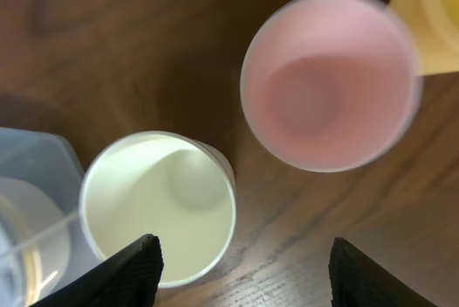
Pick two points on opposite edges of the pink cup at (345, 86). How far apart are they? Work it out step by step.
Actual span ≈ 7.6 cm
Edge pixels: (241, 86), (420, 86)
Apparent span = 420 − 241 = 179 px
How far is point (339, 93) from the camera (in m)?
0.200
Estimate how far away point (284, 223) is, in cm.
21.7
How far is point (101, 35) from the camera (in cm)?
22.0
